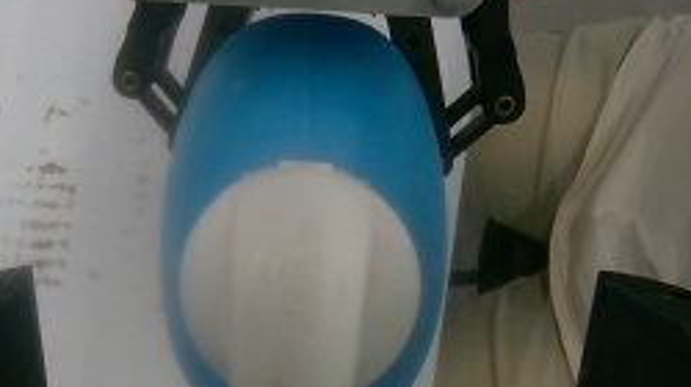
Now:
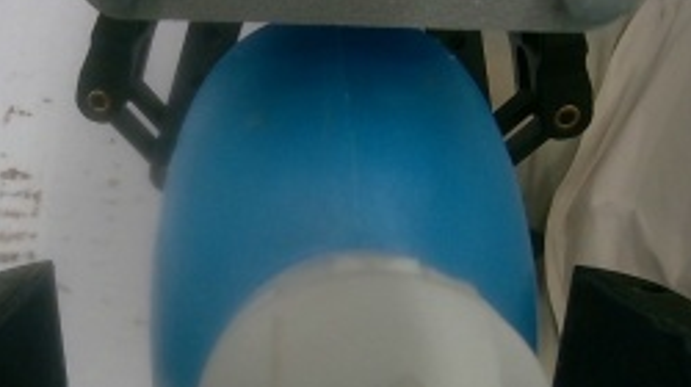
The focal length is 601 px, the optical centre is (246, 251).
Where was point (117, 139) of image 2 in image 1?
[146, 134]
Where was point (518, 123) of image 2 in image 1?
moved
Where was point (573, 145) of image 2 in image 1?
[577, 158]
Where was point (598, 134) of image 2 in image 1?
[600, 149]
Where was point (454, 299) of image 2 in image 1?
moved
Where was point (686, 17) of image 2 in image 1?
[689, 40]
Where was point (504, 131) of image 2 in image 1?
moved
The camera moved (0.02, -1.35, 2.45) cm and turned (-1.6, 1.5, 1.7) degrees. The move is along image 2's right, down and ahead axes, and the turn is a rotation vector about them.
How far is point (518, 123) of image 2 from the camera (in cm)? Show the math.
In image 1: it moved, so can't triangulate
Estimated depth ≈ 13.4 cm
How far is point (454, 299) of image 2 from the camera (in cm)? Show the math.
In image 1: it moved, so can't triangulate
Estimated depth ≈ 7.6 cm
